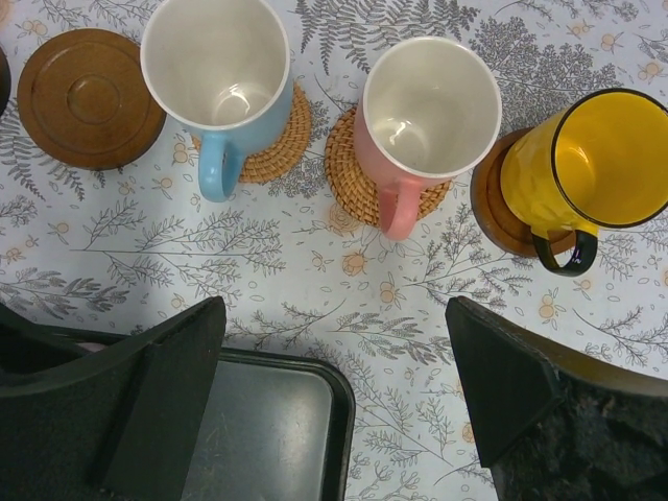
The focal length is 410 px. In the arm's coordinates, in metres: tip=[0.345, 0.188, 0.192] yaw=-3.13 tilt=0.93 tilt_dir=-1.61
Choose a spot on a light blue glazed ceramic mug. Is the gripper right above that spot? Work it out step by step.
Light blue glazed ceramic mug: pixel (214, 54)
Spot straight below the gripper: (324, 289)
Gap right in the image ≈ -0.077 m
Gap up in the image ≈ 0.164 m
Image right, in the arm's axes = (cos(yaw), sin(yaw)) = (cos(-3.13), sin(-3.13)) = (-1.000, -0.012)
Image up, in the arm's axes = (-sin(yaw), cos(yaw)) = (0.012, -1.000)
Move = gap right × image right + gap up × image up = -0.077 × (-1.000, -0.012) + 0.164 × (0.012, -1.000) = (0.079, -0.163) m
Goal = tip + move = (0.345, 0.188) + (0.079, -0.163) = (0.424, 0.025) m
Length of the move = √(0.079² + (-0.163)²) = 0.181 m
Lined up (within 0.02 m)? 0.181 ≥ 0.02, so no
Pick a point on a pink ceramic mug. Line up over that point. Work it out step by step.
Pink ceramic mug: pixel (428, 119)
Spot straight below the gripper: (324, 289)
Gap right in the image ≈ 0.079 m
Gap up in the image ≈ 0.130 m
Image right, in the arm's axes = (cos(yaw), sin(yaw)) = (cos(-3.13), sin(-3.13)) = (-1.000, -0.012)
Image up, in the arm's axes = (-sin(yaw), cos(yaw)) = (0.012, -1.000)
Move = gap right × image right + gap up × image up = 0.079 × (-1.000, -0.012) + 0.130 × (0.012, -1.000) = (-0.077, -0.131) m
Goal = tip + move = (0.345, 0.188) + (-0.077, -0.131) = (0.268, 0.057) m
Length of the move = √((-0.077)² + (-0.131)²) = 0.152 m
Lined up to begin with (within 0.02 m)? 0.152 ≥ 0.02, so no
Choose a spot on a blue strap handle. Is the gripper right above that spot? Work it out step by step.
Blue strap handle: pixel (221, 161)
Spot straight below the gripper: (324, 289)
Gap right in the image ≈ -0.060 m
Gap up in the image ≈ 0.076 m
Image right, in the arm's axes = (cos(yaw), sin(yaw)) = (cos(-3.13), sin(-3.13)) = (-1.000, -0.012)
Image up, in the arm's axes = (-sin(yaw), cos(yaw)) = (0.012, -1.000)
Move = gap right × image right + gap up × image up = -0.060 × (-1.000, -0.012) + 0.076 × (0.012, -1.000) = (0.061, -0.075) m
Goal = tip + move = (0.345, 0.188) + (0.061, -0.075) = (0.406, 0.113) m
Length of the move = √(0.061² + (-0.075)²) = 0.097 m
Lined up (within 0.02 m)? 0.097 ≥ 0.02, so no
